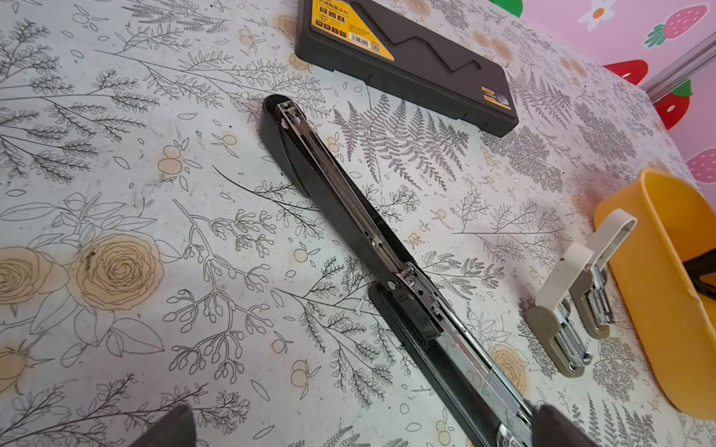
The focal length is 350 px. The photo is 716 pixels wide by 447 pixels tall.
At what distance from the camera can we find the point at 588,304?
0.322 meters

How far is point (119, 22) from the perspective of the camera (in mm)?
243

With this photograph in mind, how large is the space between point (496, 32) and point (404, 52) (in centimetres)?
27.1

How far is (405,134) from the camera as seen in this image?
0.324m

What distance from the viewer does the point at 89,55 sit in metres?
0.224

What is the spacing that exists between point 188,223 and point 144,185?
32 mm

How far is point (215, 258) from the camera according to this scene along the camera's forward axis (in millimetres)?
204

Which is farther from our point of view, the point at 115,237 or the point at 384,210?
the point at 384,210

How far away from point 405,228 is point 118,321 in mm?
191

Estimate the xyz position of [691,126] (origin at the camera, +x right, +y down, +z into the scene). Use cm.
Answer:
(70.0, -19.1, 70.5)

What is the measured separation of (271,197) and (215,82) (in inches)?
3.69

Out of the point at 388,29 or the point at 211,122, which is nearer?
the point at 211,122

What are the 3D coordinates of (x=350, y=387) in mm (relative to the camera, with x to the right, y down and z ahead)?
(-5, 92, 206)

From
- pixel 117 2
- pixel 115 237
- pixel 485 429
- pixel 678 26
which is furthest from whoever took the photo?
pixel 678 26

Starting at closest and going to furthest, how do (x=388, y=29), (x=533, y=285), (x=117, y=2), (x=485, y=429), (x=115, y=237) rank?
(x=115, y=237) < (x=485, y=429) < (x=117, y=2) < (x=533, y=285) < (x=388, y=29)

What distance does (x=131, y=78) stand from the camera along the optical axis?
22.9 centimetres

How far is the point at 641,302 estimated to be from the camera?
350 mm

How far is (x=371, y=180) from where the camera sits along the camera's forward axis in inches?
11.10

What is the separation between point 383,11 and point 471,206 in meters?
0.205

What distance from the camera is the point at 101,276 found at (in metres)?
0.177

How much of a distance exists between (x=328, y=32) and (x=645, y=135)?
2.099ft

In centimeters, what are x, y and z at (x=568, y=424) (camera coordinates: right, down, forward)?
(5.0, 4.4, 7.9)

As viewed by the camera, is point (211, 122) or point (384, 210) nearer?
point (211, 122)
